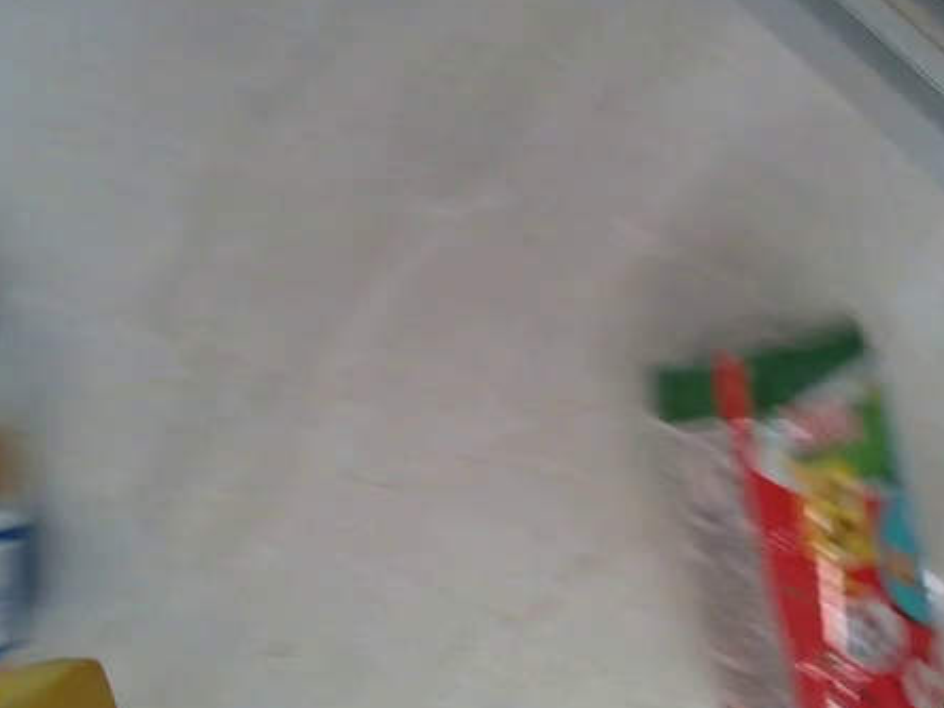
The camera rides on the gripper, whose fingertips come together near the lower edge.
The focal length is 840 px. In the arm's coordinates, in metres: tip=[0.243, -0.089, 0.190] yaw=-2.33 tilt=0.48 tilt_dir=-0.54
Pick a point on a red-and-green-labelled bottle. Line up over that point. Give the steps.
Red-and-green-labelled bottle: pixel (802, 596)
Where the gripper would land: (587, 496)
Offset right in the image ≈ 0.055 m
Offset up in the image ≈ -0.017 m
Image right, in the arm's axes = (cos(yaw), sin(yaw)) = (cos(-2.33), sin(-2.33)) = (-0.688, -0.725)
Image up, in the arm's axes = (-sin(yaw), cos(yaw)) = (0.725, -0.688)
Move = offset right * image right + offset up * image up = 0.055 * (-0.688, -0.725) + (-0.017) * (0.725, -0.688) = (-0.050, -0.028) m
New position = tip + move = (0.243, -0.089) + (-0.050, -0.028) = (0.193, -0.117) m
Distance to move = sqrt((-0.050)^2 + (-0.028)^2) = 0.057 m
Already lined up (within 0.02 m)? 0.057 >= 0.02, so no
